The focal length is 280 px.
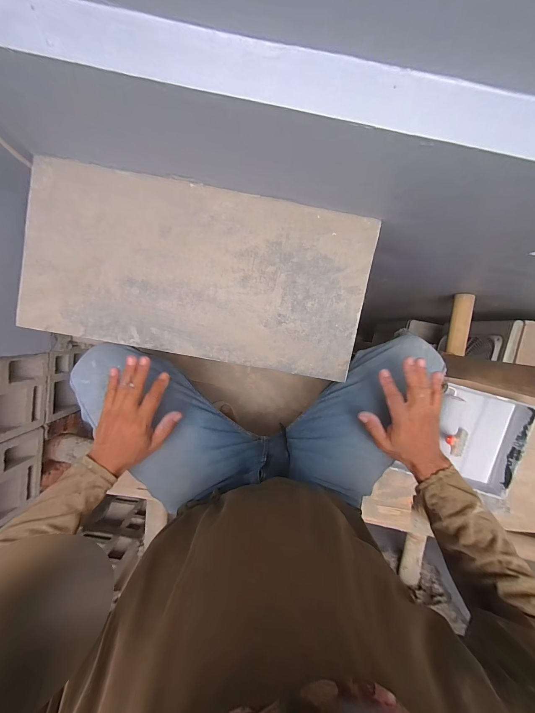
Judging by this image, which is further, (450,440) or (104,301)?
(450,440)

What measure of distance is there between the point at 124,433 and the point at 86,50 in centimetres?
42.7

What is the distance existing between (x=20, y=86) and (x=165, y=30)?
266 mm

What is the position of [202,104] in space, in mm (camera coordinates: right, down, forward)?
(-141, -551, 615)

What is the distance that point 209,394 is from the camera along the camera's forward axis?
0.783m

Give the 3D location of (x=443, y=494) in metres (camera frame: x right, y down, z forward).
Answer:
(0.247, 0.195, 0.395)

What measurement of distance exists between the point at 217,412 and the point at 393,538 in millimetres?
927

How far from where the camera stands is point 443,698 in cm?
17.5

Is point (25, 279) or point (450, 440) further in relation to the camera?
point (450, 440)

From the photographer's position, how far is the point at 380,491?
2.743ft

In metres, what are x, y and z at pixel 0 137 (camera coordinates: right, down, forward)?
(-0.380, -0.311, 0.400)

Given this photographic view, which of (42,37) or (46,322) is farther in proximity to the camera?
(46,322)

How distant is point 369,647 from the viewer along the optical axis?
0.197 m

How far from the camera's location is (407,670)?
186mm

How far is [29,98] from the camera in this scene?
0.401 m

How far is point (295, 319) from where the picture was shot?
1.657ft

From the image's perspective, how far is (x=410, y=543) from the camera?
0.948 m

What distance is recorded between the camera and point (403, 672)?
7.25 inches

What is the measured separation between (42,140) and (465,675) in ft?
2.558

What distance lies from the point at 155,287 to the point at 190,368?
30.3 centimetres

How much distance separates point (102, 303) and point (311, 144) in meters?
0.667

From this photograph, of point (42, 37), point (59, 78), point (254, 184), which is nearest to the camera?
point (42, 37)

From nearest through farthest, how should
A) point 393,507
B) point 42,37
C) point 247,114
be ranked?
1. point 42,37
2. point 247,114
3. point 393,507
